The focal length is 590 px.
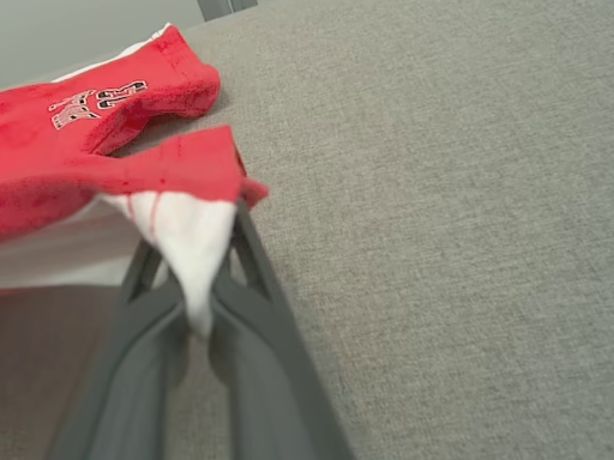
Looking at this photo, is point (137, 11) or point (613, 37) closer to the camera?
point (613, 37)

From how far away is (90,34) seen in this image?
2.397ft

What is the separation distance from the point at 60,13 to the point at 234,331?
0.76 m

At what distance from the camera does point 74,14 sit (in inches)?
27.91

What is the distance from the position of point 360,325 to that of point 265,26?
0.843 ft

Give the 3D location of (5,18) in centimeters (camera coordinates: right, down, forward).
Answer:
(-39.0, -27.7, 69.6)

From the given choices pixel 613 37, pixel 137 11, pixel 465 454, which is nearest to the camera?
pixel 465 454

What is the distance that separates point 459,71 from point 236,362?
26.0cm

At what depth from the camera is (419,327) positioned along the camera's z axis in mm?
212

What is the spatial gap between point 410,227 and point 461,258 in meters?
0.02

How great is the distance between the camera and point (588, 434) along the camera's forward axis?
18.4 centimetres

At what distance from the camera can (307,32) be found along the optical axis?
14.72 inches

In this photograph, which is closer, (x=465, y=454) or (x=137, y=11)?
(x=465, y=454)

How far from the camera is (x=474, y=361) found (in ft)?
0.66

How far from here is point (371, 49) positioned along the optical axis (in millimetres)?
336

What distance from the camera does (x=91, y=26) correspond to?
0.72 metres

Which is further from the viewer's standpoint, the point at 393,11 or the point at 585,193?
the point at 393,11

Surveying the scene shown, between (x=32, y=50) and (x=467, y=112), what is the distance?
0.66m

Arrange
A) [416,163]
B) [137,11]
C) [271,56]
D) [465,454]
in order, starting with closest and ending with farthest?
[465,454] < [416,163] < [271,56] < [137,11]

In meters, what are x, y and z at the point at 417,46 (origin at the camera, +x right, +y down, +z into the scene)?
(0.059, -0.099, 0.328)

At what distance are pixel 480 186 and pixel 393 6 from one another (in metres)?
0.17

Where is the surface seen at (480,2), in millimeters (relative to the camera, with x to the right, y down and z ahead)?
(98, -129, 349)

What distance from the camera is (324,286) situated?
0.23 m
